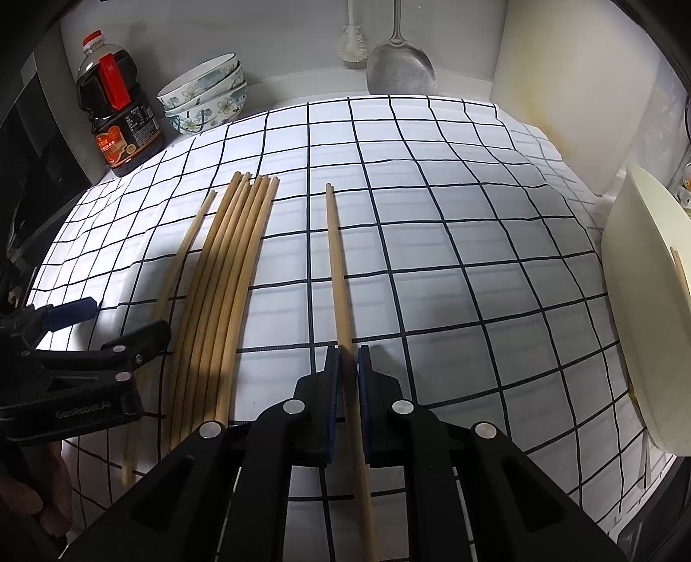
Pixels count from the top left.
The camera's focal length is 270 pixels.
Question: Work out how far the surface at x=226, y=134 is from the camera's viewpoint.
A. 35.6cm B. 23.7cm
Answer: B

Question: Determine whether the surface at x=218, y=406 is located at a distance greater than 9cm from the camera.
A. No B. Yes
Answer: B

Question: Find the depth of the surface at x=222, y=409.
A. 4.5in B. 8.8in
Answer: A

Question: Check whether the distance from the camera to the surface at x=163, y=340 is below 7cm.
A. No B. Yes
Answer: A

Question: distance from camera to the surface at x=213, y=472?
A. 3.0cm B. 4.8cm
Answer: B

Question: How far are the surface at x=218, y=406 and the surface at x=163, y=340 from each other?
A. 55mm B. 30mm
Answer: A

